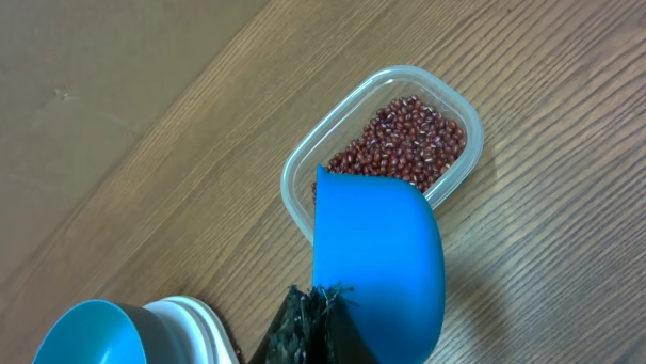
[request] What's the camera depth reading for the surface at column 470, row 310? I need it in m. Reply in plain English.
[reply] Roughly 0.274m from the viewpoint.
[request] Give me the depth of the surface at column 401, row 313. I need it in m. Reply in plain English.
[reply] 0.103m or so.
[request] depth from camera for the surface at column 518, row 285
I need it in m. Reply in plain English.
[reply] Around 0.264m.
